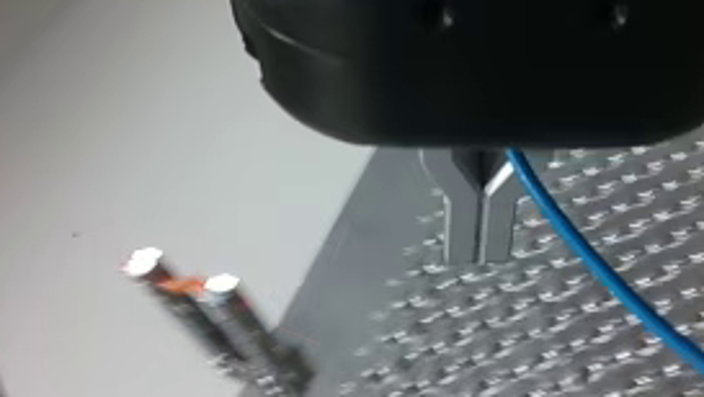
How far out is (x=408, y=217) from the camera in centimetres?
41.2

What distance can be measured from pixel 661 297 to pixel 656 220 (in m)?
0.046

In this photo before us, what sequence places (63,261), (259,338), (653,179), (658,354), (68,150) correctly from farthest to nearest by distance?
(68,150)
(63,261)
(653,179)
(658,354)
(259,338)

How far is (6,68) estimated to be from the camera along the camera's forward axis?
6.281 ft

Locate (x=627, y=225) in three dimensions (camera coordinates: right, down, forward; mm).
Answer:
(134, 13, 372)

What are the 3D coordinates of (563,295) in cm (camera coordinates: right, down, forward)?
(9.8, 4.5, 35.8)

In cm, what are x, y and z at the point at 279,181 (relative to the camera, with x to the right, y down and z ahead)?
(-13.2, -3.1, 146.2)

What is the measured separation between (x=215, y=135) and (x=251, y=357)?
1.385 metres

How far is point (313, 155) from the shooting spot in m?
1.483

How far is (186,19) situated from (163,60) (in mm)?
140

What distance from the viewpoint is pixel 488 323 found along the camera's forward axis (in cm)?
36.1

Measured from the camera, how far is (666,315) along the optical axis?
0.338 m

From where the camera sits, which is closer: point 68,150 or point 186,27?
point 68,150

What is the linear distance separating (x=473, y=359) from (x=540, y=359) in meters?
0.030

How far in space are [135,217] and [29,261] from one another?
20.3 centimetres

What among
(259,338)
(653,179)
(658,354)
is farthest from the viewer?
(653,179)

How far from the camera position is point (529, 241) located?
0.382m

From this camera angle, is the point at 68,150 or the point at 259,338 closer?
the point at 259,338

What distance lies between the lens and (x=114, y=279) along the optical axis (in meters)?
1.408

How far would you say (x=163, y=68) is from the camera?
5.776 ft

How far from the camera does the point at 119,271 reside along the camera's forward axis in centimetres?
141.7

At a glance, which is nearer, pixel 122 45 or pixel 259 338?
pixel 259 338

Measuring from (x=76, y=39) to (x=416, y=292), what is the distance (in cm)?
172.7
